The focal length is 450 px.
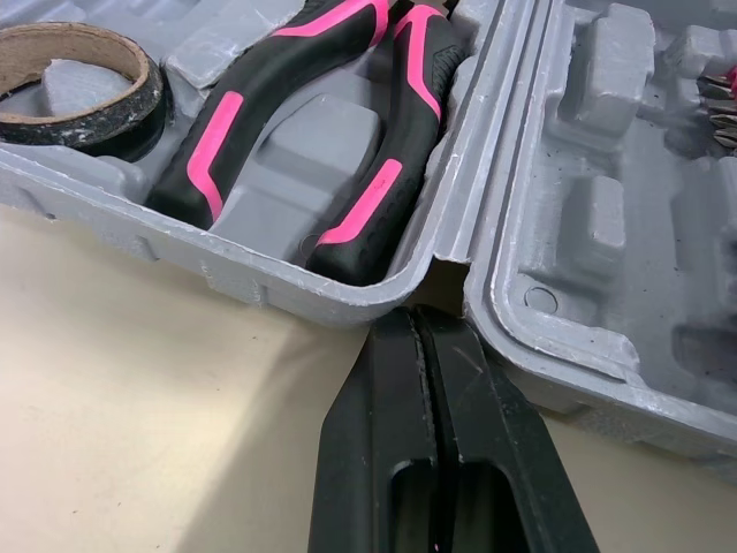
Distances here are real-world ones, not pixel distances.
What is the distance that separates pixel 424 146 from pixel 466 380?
0.058 m

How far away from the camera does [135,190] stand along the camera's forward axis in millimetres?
90

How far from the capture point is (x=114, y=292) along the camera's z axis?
0.315ft

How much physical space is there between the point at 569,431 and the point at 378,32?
4.63 inches

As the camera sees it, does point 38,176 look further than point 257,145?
No

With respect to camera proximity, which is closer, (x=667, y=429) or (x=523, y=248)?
(x=667, y=429)

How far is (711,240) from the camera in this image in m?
0.108

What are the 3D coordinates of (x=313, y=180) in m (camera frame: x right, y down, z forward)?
(-0.013, -0.023, 0.107)

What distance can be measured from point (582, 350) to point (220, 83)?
0.095m

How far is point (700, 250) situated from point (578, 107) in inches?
2.01

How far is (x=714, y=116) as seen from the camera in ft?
0.441

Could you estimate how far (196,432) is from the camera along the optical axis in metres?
0.084

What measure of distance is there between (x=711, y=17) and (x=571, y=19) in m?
0.077

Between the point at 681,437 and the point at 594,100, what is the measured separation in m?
0.093

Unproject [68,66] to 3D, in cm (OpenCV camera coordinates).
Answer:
(-7.3, -5.1, 10.8)

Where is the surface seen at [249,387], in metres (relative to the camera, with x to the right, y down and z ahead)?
(-0.024, 0.022, 0.089)

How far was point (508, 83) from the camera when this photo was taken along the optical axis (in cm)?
12.0

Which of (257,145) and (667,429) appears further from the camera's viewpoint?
(257,145)

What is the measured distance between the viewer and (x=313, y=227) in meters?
0.101

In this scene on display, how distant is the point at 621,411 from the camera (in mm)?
77

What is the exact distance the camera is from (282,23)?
0.398 ft
